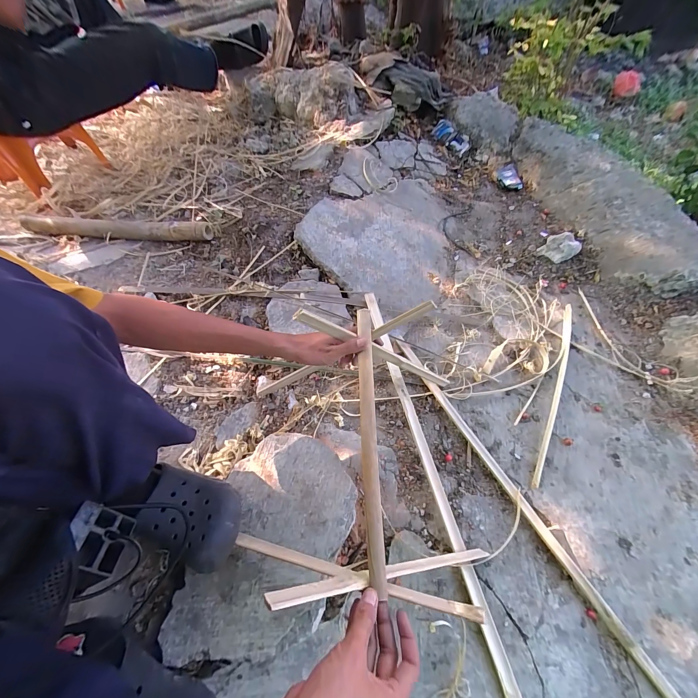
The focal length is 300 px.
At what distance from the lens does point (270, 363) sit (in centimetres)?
71.6

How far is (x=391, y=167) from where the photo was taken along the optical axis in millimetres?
1095

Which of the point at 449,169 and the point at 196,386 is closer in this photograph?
the point at 196,386

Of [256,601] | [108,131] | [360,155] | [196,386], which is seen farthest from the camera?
[108,131]

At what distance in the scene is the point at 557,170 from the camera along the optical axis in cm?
108.9

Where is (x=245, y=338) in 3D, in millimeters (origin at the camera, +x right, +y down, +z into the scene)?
(-164, -16, 481)

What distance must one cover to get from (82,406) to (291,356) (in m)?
0.29

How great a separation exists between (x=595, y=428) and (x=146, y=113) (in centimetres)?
222.5

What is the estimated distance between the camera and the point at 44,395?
0.716 ft

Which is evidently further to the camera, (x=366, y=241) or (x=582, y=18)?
(x=582, y=18)

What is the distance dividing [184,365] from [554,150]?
1.42 meters

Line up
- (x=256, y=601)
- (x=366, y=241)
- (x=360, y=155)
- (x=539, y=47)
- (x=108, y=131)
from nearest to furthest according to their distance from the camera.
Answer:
1. (x=256, y=601)
2. (x=366, y=241)
3. (x=360, y=155)
4. (x=108, y=131)
5. (x=539, y=47)

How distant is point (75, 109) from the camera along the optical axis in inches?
40.18

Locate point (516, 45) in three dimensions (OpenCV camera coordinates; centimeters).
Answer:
(106.6, -193.0, 193.0)

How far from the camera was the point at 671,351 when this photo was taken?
77.6cm

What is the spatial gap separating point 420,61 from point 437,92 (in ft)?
0.53

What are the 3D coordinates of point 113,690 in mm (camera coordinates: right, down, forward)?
(-275, 399, 355)

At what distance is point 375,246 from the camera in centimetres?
90.4

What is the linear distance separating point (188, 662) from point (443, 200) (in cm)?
129.4

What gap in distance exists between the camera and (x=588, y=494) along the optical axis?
619mm

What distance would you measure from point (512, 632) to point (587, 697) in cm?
12.7

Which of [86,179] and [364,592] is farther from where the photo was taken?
[86,179]

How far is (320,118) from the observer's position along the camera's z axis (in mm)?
1203
